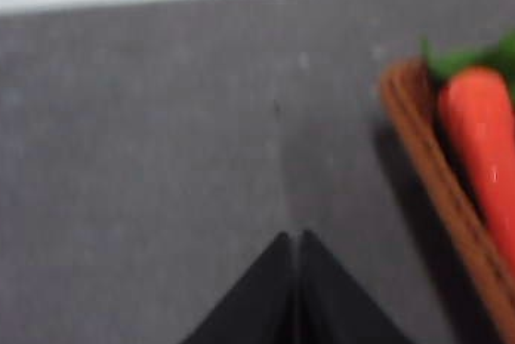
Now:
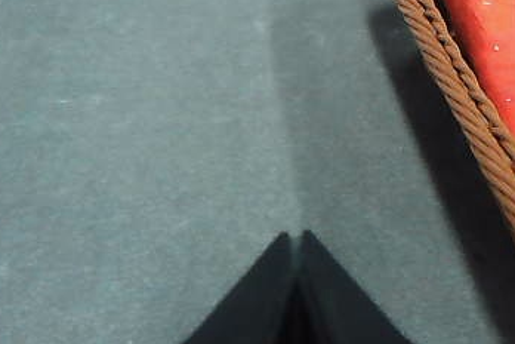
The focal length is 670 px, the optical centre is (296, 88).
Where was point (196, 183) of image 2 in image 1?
hidden
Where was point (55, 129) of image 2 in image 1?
[81, 263]
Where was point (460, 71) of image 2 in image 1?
[459, 203]
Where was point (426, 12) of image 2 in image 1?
[425, 144]
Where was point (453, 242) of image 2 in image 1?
out of view
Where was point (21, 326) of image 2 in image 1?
out of view
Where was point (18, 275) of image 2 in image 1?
out of view
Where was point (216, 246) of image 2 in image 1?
out of view
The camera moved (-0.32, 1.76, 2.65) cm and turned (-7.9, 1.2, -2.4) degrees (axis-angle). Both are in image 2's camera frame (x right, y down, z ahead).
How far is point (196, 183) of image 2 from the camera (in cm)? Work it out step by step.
Match in image 1: hidden, so can't triangulate
Depth ≈ 31.2 cm
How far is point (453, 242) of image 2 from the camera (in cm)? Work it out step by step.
Match in image 1: out of view, so can't triangulate
Depth ≈ 27.9 cm
